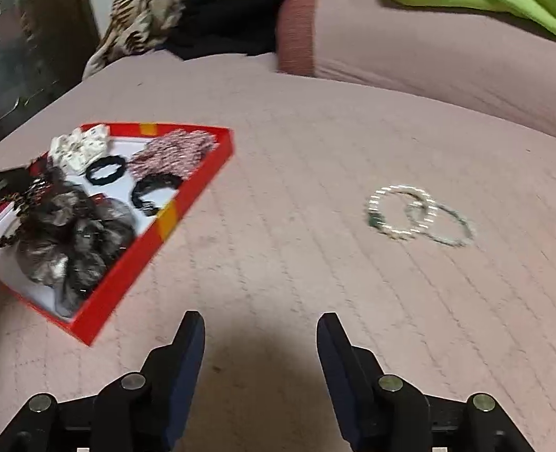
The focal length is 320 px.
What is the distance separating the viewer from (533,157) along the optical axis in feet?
1.123

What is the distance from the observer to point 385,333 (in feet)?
0.660

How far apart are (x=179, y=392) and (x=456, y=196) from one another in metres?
0.310

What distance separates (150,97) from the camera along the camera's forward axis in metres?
0.531

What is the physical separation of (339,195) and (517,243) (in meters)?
0.183

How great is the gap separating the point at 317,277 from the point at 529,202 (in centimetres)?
26.5

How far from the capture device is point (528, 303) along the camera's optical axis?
0.200 meters

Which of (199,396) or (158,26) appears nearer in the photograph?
(199,396)

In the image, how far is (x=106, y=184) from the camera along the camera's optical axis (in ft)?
1.084

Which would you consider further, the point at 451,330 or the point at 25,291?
the point at 25,291

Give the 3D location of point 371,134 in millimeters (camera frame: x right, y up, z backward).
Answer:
(118, 115, -383)

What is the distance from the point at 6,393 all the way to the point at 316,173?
35.4 centimetres

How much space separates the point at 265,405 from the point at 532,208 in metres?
0.329

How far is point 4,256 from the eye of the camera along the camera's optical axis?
0.840ft

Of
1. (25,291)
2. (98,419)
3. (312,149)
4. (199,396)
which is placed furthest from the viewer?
(312,149)

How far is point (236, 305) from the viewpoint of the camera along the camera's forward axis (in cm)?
22.3

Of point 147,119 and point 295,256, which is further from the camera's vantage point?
point 147,119

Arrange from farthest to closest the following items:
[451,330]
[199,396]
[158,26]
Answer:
[158,26], [451,330], [199,396]

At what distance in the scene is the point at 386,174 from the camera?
324mm

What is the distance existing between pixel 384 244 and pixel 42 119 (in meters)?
0.751

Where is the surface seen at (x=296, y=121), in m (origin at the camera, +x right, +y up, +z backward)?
(0.026, 0.138, -0.415)

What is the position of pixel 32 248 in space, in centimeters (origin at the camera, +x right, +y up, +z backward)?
(-18.7, -1.6, -19.5)

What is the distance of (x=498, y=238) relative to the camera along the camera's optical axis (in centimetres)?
25.1
